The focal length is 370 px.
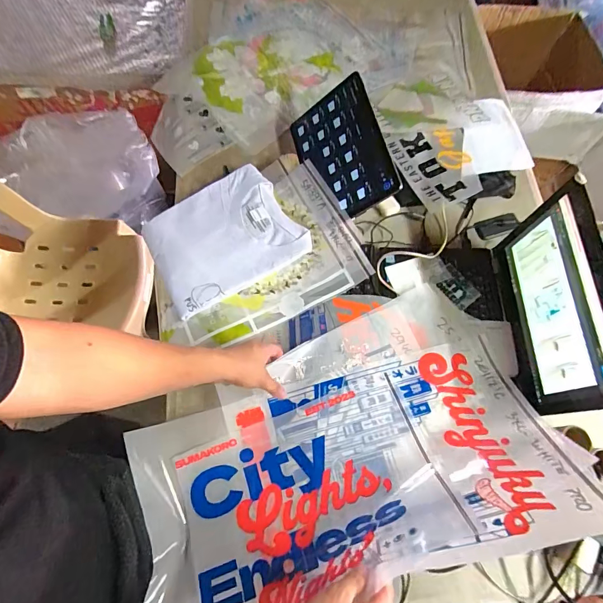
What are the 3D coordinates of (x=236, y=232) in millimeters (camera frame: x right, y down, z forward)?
(-121, -127, 696)

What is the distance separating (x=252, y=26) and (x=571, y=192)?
2.834ft

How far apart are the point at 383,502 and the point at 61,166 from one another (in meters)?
1.294

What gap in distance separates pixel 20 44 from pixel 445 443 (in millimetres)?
1494

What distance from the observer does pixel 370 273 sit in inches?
25.99

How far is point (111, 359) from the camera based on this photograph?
1.182ft

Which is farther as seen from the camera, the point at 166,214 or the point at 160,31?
the point at 160,31

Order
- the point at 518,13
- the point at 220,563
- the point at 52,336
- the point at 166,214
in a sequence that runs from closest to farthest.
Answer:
1. the point at 52,336
2. the point at 220,563
3. the point at 166,214
4. the point at 518,13

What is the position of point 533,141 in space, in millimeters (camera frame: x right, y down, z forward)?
(954, -658, 1535)

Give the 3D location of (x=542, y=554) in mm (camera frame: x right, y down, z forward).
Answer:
(352, 369, 545)

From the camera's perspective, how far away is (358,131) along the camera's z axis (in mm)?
674

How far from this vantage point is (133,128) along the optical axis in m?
1.063

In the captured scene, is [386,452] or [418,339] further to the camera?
[418,339]

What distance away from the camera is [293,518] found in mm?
532

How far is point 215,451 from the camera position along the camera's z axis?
0.581 m

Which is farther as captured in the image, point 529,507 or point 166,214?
point 166,214

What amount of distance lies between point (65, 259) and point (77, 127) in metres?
0.406

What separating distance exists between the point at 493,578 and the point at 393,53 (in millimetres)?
1067

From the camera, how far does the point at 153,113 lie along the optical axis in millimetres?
1239

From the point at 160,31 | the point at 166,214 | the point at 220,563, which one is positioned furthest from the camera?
the point at 160,31

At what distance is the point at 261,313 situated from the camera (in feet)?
2.178

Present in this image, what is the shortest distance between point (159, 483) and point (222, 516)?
109 mm

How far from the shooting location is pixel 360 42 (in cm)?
91.1
